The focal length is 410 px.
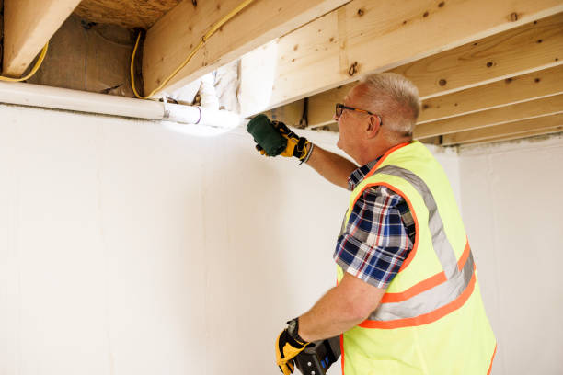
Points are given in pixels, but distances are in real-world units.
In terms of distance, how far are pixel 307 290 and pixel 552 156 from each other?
225 cm

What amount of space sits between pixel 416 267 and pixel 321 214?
4.53ft

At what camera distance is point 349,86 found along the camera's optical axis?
2.30 meters

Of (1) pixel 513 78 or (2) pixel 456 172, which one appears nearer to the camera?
(1) pixel 513 78

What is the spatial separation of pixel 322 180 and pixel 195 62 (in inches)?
50.5

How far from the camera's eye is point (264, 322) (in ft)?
7.32

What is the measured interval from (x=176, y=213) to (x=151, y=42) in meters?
0.80

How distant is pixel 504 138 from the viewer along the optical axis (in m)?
3.35

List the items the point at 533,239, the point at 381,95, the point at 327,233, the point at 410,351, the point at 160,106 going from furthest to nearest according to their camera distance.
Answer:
1. the point at 533,239
2. the point at 327,233
3. the point at 160,106
4. the point at 381,95
5. the point at 410,351

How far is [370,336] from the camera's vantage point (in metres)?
1.31

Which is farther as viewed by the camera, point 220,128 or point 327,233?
point 327,233

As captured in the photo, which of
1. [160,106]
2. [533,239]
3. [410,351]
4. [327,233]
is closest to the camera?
[410,351]

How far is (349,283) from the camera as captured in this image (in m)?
1.21

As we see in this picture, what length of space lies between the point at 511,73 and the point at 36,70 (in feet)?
6.23

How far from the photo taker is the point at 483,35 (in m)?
1.32

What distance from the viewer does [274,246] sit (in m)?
2.31

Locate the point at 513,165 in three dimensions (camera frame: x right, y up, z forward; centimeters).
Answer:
(192, 18, 341)

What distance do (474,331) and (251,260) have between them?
3.87 ft

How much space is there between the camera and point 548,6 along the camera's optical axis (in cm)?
116

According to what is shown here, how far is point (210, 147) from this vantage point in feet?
6.89

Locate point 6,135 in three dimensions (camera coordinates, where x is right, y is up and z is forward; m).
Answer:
(-1.04, 0.20, 1.56)

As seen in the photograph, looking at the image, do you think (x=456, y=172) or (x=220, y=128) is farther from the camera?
(x=456, y=172)

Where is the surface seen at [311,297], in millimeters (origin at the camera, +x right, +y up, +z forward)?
(179, -660, 2467)
